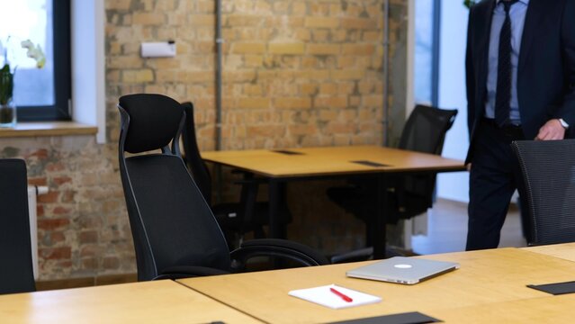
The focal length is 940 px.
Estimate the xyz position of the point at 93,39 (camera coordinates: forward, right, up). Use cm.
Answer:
(572, -119, 75)

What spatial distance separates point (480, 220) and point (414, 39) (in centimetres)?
264

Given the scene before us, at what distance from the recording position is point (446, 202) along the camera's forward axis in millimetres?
9219

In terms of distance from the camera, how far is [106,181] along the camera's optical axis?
582 centimetres

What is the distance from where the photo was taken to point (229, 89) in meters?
6.14

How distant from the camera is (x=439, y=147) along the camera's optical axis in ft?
19.9

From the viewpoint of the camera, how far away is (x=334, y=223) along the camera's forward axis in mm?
6617

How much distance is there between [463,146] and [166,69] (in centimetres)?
391

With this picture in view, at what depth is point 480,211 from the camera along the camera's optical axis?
425 centimetres

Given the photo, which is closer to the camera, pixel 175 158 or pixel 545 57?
pixel 175 158

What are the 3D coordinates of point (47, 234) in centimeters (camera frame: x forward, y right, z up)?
(568, -145, -44)

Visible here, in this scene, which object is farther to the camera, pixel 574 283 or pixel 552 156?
pixel 552 156

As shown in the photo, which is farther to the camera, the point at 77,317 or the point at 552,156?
the point at 552,156

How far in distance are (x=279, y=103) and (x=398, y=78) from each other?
93cm

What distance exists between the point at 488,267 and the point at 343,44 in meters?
3.88

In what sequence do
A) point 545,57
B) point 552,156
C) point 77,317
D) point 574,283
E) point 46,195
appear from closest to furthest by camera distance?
point 77,317 < point 574,283 < point 552,156 < point 545,57 < point 46,195

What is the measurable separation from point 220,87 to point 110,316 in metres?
4.00

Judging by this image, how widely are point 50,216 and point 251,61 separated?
5.37 ft

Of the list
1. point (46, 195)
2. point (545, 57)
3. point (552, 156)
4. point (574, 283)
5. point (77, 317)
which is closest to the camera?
point (77, 317)

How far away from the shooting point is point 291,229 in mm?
6473

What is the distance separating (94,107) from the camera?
227 inches

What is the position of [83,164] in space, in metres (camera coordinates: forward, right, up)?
(5.75, -1.25, -0.01)

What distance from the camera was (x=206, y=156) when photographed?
577 centimetres
